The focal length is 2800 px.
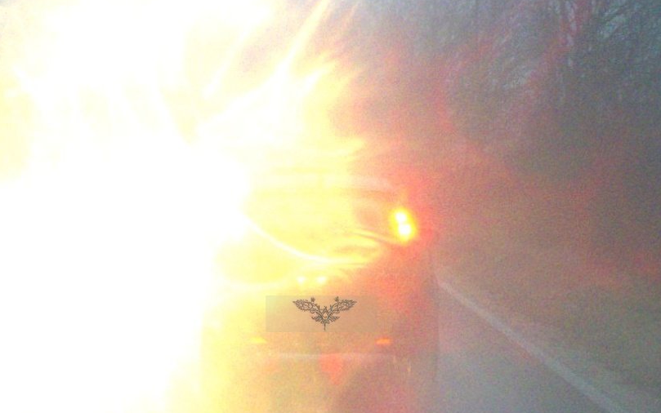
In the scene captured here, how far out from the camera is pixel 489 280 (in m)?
18.5

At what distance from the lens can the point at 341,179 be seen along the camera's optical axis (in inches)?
738

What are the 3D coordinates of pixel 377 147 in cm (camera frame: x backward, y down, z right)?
(-1856, -39, 32)

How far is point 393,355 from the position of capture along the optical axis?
18503 millimetres

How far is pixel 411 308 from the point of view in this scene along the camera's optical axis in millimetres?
18529

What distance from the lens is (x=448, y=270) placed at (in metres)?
18.6

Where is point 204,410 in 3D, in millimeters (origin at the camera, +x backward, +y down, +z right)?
(-18396, 1336, -826)

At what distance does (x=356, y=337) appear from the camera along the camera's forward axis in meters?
18.5

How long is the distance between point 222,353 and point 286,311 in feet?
1.66

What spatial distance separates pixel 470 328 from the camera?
18.5 meters

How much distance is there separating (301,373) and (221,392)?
537 mm

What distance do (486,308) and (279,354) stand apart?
1.40 m

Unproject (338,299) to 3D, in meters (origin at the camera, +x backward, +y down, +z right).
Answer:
(-18.50, 0.61, 0.05)

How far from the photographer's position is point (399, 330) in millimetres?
18521

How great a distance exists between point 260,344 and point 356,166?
52.8 inches

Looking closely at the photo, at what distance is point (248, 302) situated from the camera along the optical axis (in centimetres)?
1850

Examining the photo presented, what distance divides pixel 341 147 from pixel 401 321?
4.01 ft

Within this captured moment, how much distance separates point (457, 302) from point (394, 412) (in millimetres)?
833
